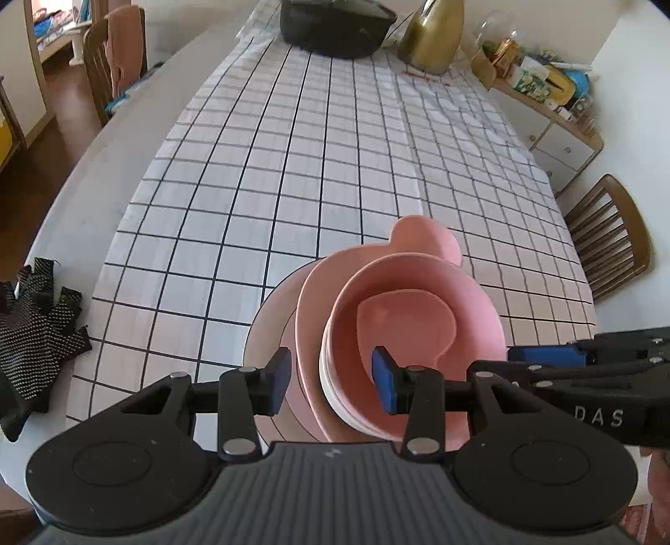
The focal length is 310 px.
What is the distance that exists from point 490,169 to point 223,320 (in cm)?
49.6

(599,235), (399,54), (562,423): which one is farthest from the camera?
(599,235)

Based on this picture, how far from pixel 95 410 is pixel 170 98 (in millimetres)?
455

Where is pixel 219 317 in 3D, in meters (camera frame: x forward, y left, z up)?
(0.263, 0.099, -0.034)

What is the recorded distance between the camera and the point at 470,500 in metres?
0.042

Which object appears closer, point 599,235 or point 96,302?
point 96,302

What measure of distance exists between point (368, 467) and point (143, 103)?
55.2cm

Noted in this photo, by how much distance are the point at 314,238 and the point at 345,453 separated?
0.914 feet

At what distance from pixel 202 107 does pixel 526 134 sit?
102.1 cm

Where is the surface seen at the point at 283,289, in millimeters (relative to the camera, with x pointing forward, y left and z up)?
(247, 38, -8)

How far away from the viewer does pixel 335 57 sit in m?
0.564

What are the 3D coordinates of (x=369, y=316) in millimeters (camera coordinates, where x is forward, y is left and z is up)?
(201, -24, -24)

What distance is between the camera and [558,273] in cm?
40.4

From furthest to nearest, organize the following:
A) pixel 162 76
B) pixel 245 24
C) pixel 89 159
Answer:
pixel 245 24 > pixel 162 76 > pixel 89 159

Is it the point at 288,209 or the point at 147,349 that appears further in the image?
the point at 288,209

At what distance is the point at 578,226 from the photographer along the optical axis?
954 mm

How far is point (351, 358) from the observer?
181 millimetres

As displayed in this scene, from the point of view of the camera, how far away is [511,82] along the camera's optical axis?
0.760m

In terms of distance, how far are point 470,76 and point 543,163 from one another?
0.475m

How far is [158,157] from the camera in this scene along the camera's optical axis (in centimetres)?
33.2

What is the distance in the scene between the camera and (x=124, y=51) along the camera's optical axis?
68.3 centimetres

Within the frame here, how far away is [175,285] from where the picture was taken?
0.266 metres

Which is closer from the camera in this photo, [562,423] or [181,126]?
[562,423]
